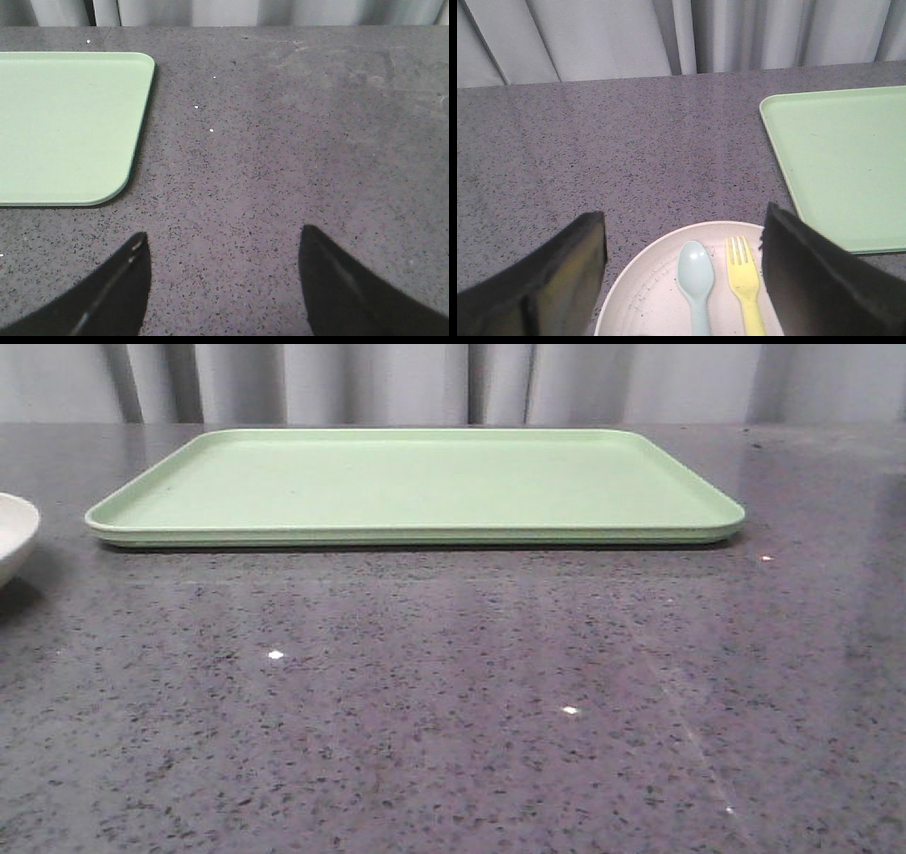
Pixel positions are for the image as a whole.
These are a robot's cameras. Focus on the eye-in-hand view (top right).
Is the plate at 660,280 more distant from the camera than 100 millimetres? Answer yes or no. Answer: yes
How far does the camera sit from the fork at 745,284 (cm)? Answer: Depth: 29.8 centimetres.
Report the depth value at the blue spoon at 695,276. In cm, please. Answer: It's roughly 30.4 centimetres from the lens.
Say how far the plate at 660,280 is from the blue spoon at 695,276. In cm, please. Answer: ~3.3 centimetres
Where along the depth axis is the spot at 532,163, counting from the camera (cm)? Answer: Maybe 44.4 centimetres.
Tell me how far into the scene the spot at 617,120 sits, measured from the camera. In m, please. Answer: Its depth is about 0.505 metres.
